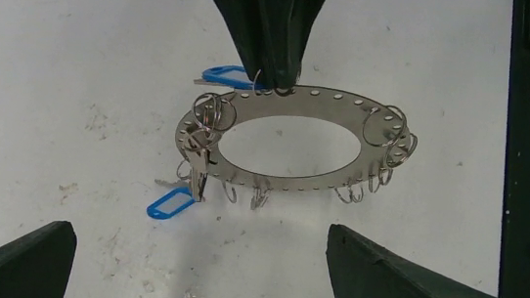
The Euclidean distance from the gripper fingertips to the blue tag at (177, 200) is 0.20 m.
